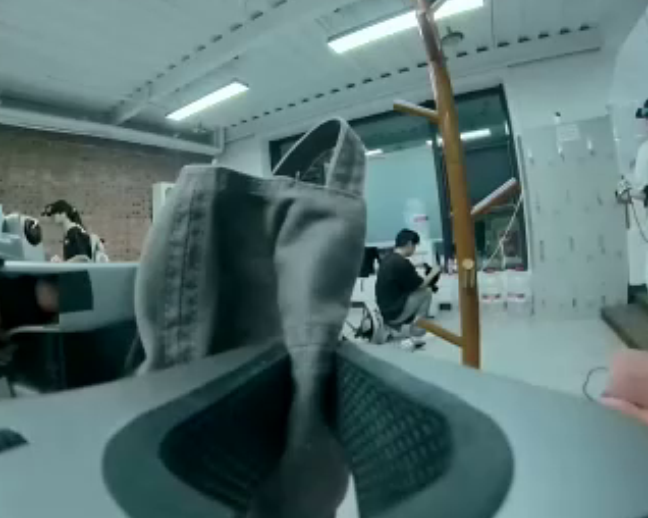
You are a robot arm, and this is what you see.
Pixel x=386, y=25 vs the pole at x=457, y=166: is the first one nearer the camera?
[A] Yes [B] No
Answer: B
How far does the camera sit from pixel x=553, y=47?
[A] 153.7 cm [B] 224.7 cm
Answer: B
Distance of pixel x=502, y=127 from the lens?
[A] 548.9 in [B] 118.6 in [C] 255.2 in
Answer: B
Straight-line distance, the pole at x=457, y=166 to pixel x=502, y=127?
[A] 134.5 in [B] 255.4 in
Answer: A
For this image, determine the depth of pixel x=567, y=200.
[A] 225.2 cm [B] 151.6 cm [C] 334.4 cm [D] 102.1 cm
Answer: A
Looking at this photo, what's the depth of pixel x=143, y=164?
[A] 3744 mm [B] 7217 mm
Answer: A
